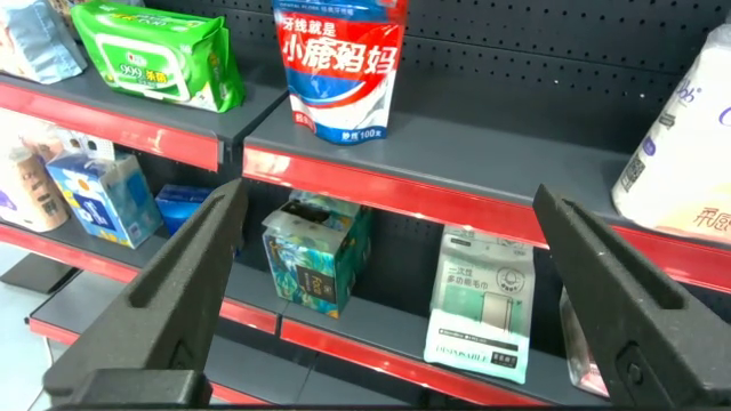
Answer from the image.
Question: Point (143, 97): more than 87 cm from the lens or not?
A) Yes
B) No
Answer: B)

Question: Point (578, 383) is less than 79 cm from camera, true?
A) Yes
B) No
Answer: A)

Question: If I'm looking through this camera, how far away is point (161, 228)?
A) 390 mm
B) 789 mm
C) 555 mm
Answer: B)

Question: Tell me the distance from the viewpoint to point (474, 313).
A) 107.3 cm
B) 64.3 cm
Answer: B)

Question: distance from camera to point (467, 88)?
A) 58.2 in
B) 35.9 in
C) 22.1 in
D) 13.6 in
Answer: C)

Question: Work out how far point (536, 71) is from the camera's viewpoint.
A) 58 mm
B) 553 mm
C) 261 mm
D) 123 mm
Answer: B)

